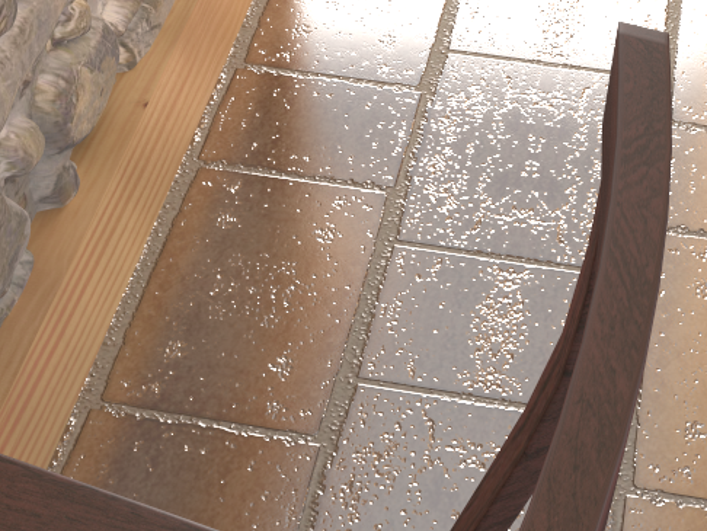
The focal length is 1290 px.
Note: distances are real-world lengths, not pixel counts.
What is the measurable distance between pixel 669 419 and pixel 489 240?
46cm

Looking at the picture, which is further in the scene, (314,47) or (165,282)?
(314,47)

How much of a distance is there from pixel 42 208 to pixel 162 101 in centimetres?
33

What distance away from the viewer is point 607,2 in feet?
8.65

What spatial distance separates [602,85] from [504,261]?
500 mm

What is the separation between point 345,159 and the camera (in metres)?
2.35

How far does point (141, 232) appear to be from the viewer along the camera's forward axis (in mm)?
2192

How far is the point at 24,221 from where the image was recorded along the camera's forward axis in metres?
1.82

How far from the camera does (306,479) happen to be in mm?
1888

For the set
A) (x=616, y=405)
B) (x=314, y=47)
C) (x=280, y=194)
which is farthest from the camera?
(x=314, y=47)

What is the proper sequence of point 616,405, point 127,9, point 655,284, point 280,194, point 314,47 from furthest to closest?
point 314,47 > point 280,194 > point 127,9 > point 655,284 > point 616,405

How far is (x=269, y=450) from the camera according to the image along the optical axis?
1.93m

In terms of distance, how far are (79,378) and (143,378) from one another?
0.10m

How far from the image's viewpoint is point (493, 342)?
205 centimetres

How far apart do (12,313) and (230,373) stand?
13.8 inches

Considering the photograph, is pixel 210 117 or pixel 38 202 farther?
pixel 210 117

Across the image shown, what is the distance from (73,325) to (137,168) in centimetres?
31

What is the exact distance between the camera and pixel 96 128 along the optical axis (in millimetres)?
2105

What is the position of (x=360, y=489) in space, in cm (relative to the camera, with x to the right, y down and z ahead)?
(1, 33, 187)

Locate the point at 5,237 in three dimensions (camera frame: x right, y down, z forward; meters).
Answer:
(-0.47, -0.03, 1.77)

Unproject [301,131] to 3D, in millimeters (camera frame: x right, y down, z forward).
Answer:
(-93, -242, 2398)

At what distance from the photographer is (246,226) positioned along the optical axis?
2.24m

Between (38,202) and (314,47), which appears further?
(314,47)
